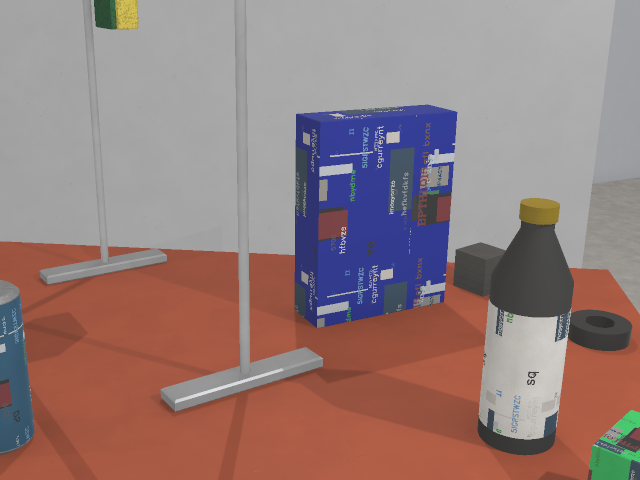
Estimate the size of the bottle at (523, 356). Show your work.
Actual size ≈ 21.0 cm
Endpoints: (513, 453), (541, 198)
Size in the image = √((541 - 513)² + (453 - 198)²) = 257 px
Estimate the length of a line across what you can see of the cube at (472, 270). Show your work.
Actual size ≈ 6.3 cm
Endpoints: (466, 289), (483, 243)
Size in the image = √((483 - 466)² + (289 - 243)²) = 49 px
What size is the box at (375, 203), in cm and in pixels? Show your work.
Actual size ≈ 23.3 cm
Endpoints: (374, 315), (376, 108)
Size in the image = √((376 - 374)² + (315 - 108)²) = 207 px
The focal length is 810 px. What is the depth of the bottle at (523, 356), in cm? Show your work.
Distance = focal length × actual size / size in the image = 810 × 21.0 / 257 = 66.2 cm
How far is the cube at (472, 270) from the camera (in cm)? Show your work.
Distance = focal length × actual size / size in the image = 810 × 6.3 / 49 = 104.1 cm
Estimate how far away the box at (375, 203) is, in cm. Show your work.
Distance = focal length × actual size / size in the image = 810 × 23.3 / 207 = 91.2 cm
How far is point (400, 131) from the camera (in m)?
0.869
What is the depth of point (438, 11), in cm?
118.2
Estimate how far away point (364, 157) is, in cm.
85.6
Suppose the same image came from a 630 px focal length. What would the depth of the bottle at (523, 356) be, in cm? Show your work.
Distance = focal length × actual size / size in the image = 630 × 21.0 / 257 = 51.5 cm
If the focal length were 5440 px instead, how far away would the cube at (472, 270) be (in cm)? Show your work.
Distance = focal length × actual size / size in the image = 5440 × 6.3 / 49 = 699.4 cm
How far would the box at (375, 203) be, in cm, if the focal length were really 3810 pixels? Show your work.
Distance = focal length × actual size / size in the image = 3810 × 23.3 / 207 = 428.9 cm
